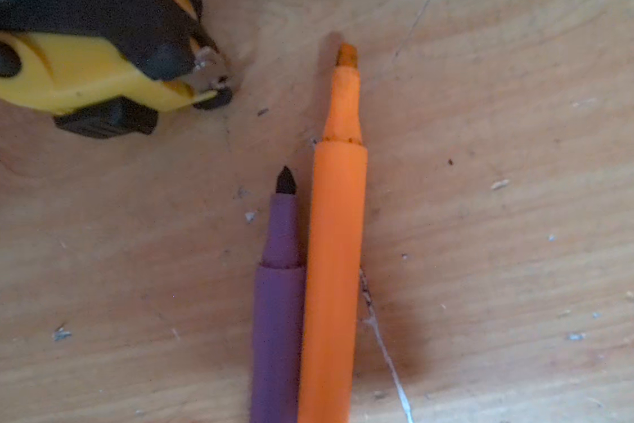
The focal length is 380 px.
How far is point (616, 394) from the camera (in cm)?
11.6
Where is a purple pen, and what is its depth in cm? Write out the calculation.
Location: (279, 276)
Opposite edges: (252, 379), (298, 382)
Span in the image = √((298 - 252)² + (382 - 379)²) = 46 px
Physical span ≈ 1.3 cm
Depth = focal length × physical span / span in the image = 380 × 1.3 / 46 = 10.7 cm
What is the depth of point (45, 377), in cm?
12.7
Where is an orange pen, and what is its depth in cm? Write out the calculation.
Location: (335, 239)
Opposite edges: (306, 275), (358, 278)
Span in the image = √((358 - 306)² + (278 - 275)²) = 52 px
Physical span ≈ 1.5 cm
Depth = focal length × physical span / span in the image = 380 × 1.5 / 52 = 11.0 cm
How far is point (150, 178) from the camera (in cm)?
12.0
